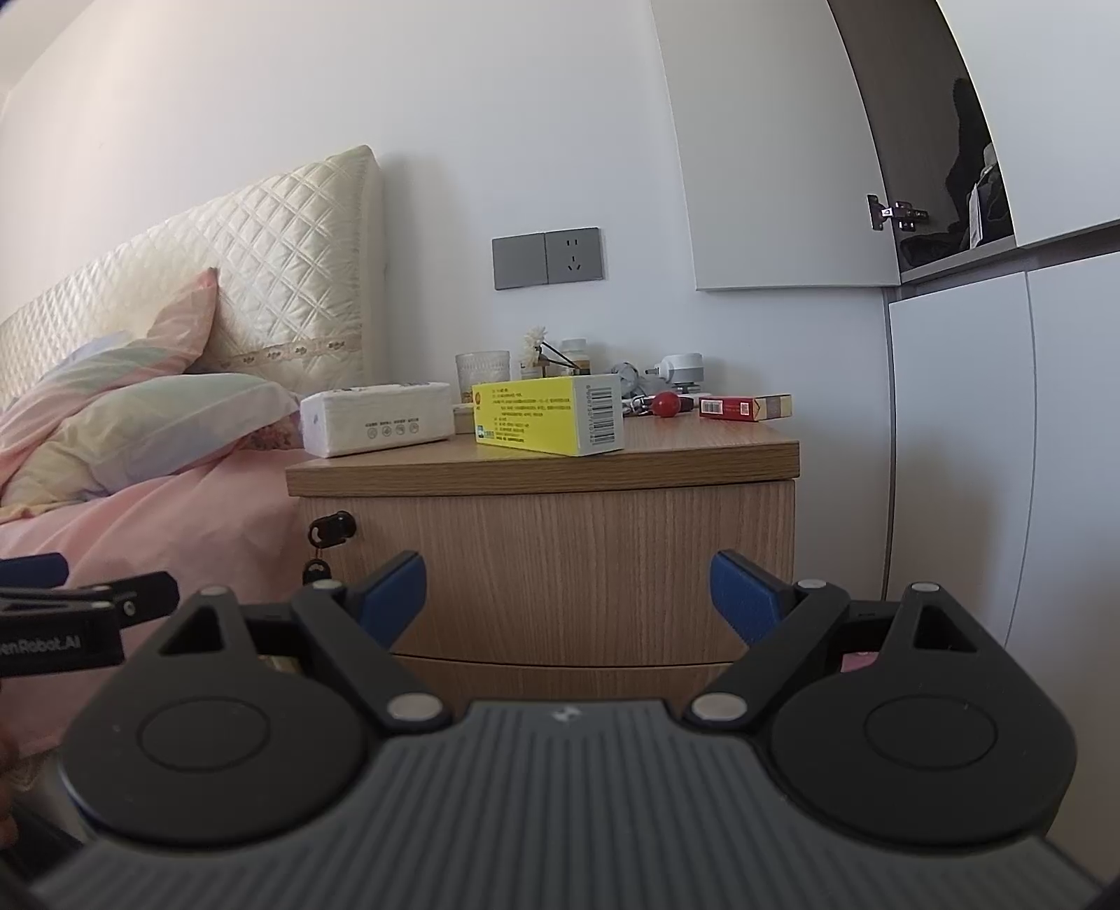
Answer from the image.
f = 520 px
Which is nearer to bumping into the top border of the picture: the wooden nightstand at [569, 570] or the white tissue pack at [344, 421]?
[A] the wooden nightstand
[B] the white tissue pack
B
Scanning this image left to right, as in English, would you reach the white tissue pack at [344, 421] after or before the centre?
[A] before
[B] after
A
Which is horizontally closer to the left edge of the image, the white tissue pack at [344, 421] or the red ball at [666, 402]?
[A] the red ball
[B] the white tissue pack
B
If the red ball at [666, 402] were picked up and set down right beside the wooden nightstand at [569, 570], would it have moved mostly away from the camera or toward the camera?
[A] toward the camera
[B] away from the camera
A
